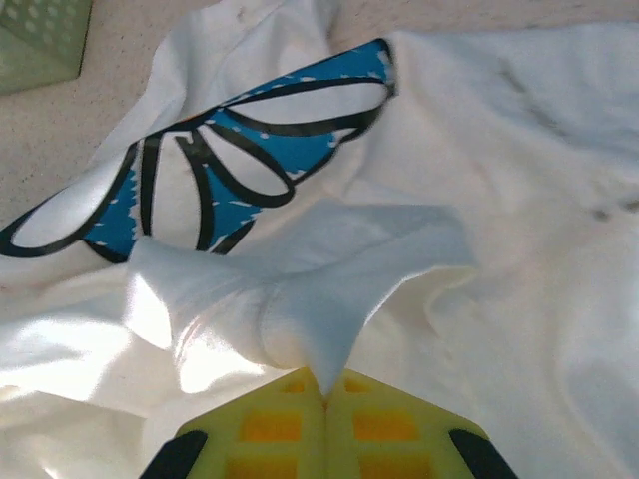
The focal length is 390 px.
How much does the wrist need to advance for the fingertips to be even with the basket? Round it.

0.32m

